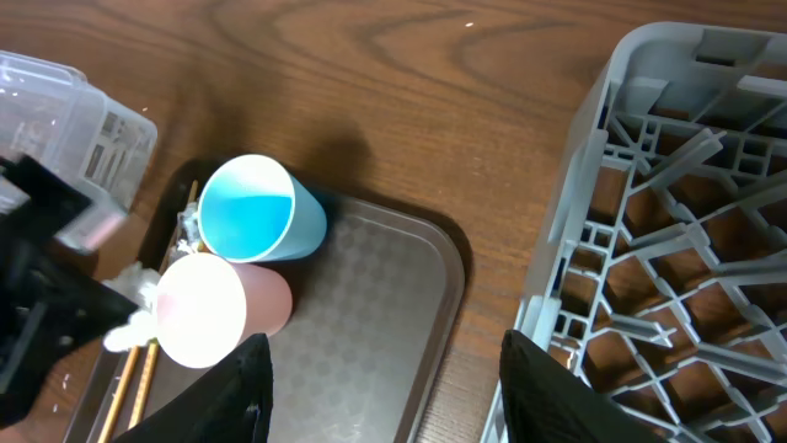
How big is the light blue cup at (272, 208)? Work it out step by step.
True size ≈ 9.1 cm
Edges: (199, 208), (322, 208)
Size in the image = 322 − 199 = 123 px
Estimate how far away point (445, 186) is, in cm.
33.4
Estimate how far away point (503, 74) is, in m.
0.339
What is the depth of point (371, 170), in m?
0.353
